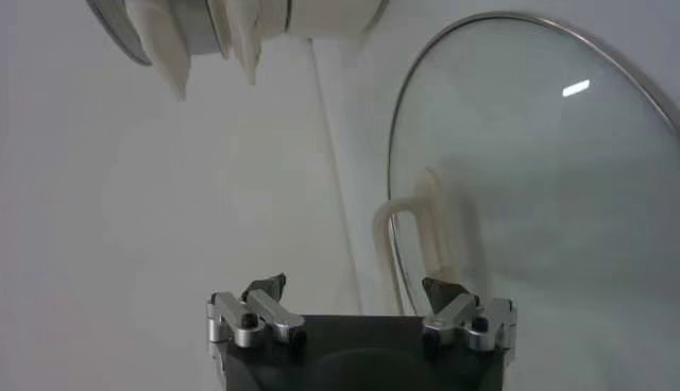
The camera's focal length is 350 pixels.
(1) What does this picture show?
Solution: An open robot gripper is near the cream handle of a clear glass lid, with part of another cream and grey object at the top left.
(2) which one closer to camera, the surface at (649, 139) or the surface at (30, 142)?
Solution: The surface at (649, 139)
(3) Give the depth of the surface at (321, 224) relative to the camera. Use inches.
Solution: 24.2 inches
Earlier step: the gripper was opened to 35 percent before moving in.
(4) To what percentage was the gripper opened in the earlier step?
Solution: 35 percent
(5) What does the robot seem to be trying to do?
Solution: Probably grasp the lid by its handle
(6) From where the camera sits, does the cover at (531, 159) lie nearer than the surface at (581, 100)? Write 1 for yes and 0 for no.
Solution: 0
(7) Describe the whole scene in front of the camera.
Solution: A round glass lid with a metal rim and a cream-coloured handle rests against a pale surface on the right. At the top left, part of a rounded cream and grey object with pale protruding pieces is visible. An open black and silver gripper is at the bottom, and the background is plain and whitish.
